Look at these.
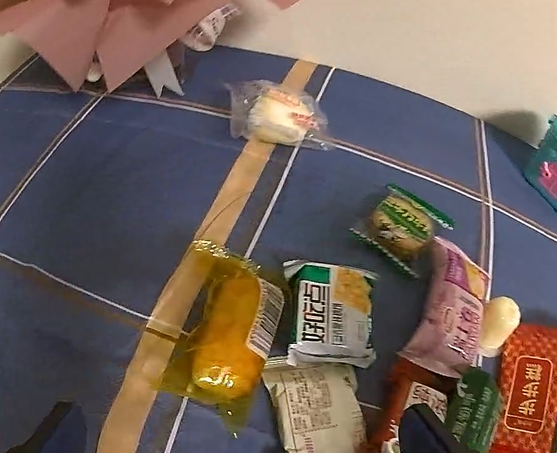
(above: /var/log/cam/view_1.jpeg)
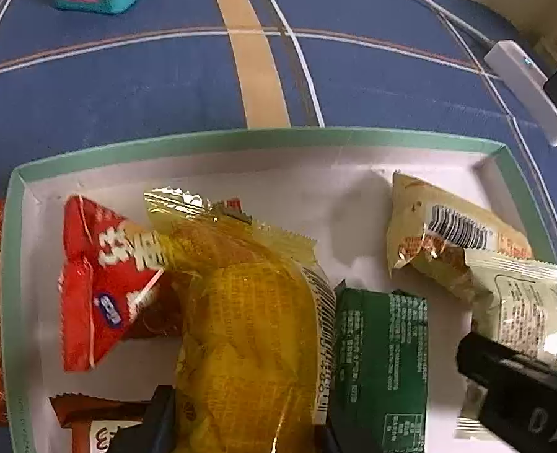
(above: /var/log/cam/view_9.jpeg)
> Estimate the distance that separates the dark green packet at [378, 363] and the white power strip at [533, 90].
Roughly 32.9 centimetres.
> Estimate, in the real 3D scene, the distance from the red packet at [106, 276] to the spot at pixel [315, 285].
~6.7 centimetres
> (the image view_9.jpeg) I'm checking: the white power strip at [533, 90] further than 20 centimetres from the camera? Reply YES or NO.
YES
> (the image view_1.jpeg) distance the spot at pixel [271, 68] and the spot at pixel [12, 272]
Around 36.1 centimetres.
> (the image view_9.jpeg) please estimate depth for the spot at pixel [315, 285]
Close to 11.3 centimetres.
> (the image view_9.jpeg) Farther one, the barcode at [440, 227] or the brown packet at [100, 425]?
The barcode sits farther back.
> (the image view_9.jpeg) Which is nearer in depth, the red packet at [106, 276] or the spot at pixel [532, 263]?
Going with the red packet at [106, 276].
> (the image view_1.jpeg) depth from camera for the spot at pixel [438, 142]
It's roughly 38.9 centimetres from the lens.
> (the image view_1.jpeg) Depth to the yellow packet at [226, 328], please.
It's 20.4 centimetres away.
